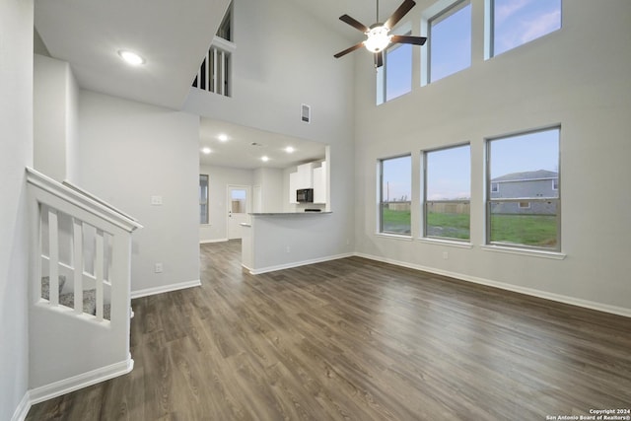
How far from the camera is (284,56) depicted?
179 inches

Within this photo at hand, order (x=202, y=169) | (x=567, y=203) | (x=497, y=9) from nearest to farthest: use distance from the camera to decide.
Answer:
1. (x=567, y=203)
2. (x=497, y=9)
3. (x=202, y=169)

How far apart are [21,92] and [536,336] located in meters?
4.32

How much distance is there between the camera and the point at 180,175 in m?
3.36

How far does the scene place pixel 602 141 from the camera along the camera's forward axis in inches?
108

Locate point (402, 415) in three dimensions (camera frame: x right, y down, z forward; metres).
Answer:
(0.51, 1.19, 1.34)

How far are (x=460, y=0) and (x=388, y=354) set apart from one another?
581cm

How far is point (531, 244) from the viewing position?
11.0 ft

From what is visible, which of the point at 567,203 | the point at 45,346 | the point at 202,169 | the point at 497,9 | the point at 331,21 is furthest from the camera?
the point at 202,169

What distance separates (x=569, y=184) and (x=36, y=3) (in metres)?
5.48

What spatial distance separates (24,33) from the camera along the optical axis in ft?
4.50

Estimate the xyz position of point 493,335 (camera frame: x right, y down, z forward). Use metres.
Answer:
(1.68, 1.18, 2.17)

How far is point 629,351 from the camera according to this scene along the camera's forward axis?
1.92 meters

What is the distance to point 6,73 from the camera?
1.18m

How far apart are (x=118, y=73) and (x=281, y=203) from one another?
613cm

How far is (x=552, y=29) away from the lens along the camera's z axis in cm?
318

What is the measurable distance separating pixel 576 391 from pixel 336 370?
1565mm

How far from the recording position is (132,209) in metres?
3.05

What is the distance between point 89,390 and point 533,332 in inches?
144

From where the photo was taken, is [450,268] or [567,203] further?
[450,268]

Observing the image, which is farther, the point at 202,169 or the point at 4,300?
the point at 202,169

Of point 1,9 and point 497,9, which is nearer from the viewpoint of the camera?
point 1,9

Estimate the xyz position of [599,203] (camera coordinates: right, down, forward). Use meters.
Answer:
(3.43, -0.08, 2.77)
